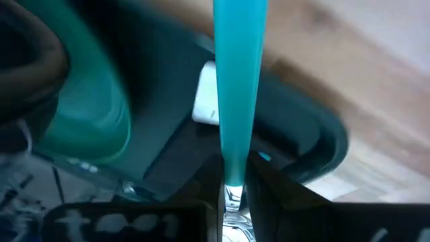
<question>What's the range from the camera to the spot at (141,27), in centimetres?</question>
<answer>17.5 cm.</answer>
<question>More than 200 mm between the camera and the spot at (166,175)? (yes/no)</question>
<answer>Yes.</answer>
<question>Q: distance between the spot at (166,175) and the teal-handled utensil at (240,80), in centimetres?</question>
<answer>31.0 cm.</answer>
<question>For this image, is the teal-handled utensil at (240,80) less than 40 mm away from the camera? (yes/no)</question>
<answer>No.</answer>
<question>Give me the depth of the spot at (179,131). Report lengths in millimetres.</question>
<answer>259 mm.</answer>
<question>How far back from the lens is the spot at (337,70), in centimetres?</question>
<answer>17.6 cm.</answer>
